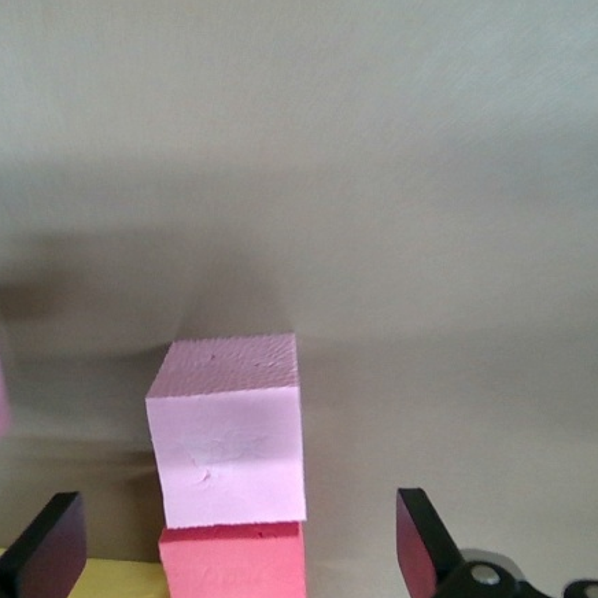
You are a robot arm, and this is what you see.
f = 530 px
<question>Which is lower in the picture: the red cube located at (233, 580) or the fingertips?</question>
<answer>The red cube located at (233, 580).</answer>
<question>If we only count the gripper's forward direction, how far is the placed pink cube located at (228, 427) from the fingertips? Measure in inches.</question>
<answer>1.7 inches.</answer>
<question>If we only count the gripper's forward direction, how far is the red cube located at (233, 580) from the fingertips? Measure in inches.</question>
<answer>2.4 inches.</answer>
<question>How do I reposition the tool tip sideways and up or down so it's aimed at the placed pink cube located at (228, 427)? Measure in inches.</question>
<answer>Left 0.3 inches, up 0.3 inches.</answer>
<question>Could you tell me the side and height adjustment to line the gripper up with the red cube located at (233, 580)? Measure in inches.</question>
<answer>Left 0.3 inches, down 2.7 inches.</answer>
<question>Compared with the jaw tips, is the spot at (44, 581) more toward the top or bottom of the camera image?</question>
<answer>Bottom.</answer>
